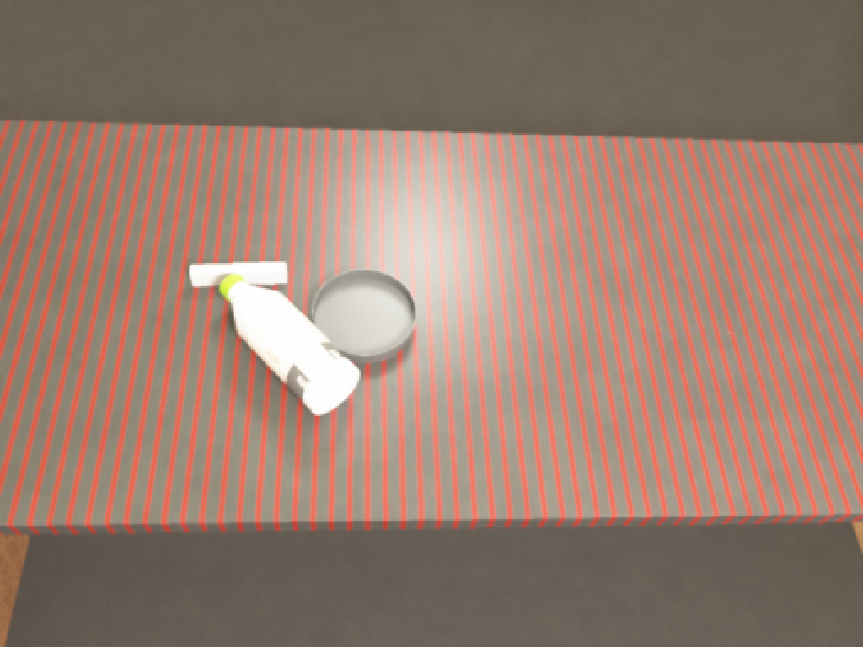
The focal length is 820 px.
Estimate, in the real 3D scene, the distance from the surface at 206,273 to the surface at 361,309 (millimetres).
183

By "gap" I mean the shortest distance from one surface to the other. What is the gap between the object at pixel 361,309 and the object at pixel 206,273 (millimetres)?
46

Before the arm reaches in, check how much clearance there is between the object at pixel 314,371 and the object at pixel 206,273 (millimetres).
14

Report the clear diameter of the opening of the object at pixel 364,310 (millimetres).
117

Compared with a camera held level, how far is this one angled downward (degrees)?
56

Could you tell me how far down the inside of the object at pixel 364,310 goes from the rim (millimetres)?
17

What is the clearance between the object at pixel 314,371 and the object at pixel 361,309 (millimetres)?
6

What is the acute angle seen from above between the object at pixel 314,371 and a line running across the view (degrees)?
46

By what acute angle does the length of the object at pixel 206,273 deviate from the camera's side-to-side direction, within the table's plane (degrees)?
6

